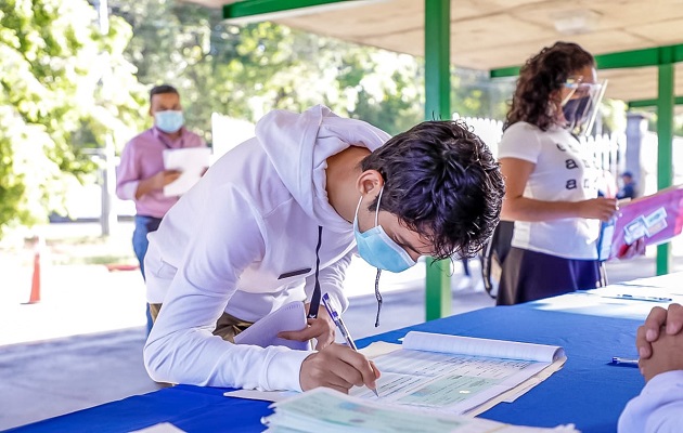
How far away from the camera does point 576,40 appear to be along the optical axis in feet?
20.6

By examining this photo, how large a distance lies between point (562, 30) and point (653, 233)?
2679mm

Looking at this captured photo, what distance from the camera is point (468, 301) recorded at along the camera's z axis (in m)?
7.58

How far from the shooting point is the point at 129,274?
10.6 metres

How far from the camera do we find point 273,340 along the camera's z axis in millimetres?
1745

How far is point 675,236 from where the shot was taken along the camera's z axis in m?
3.17

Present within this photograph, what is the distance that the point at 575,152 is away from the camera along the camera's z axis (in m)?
3.02

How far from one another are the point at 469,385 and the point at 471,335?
0.52 meters

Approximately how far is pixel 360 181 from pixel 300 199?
0.53ft

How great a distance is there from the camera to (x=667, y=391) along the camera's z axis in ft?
3.82

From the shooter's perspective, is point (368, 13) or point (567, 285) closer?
point (567, 285)

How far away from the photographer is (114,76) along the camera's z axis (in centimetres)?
953

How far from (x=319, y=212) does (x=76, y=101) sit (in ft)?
25.8

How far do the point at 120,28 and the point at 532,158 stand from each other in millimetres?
7349

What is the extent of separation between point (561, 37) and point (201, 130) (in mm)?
12002

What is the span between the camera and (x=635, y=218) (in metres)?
3.04

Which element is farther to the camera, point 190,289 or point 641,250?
point 641,250

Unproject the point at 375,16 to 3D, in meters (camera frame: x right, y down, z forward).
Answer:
(0.23, -1.32, 5.27)

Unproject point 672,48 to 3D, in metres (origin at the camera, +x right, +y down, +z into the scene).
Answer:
(2.67, -1.36, 6.42)

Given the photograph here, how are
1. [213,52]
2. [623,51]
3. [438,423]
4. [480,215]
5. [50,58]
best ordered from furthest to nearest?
[213,52]
[50,58]
[623,51]
[480,215]
[438,423]

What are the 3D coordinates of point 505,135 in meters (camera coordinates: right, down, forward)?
(0.62, -0.31, 3.02)

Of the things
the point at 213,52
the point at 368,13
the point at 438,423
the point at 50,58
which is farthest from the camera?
the point at 213,52
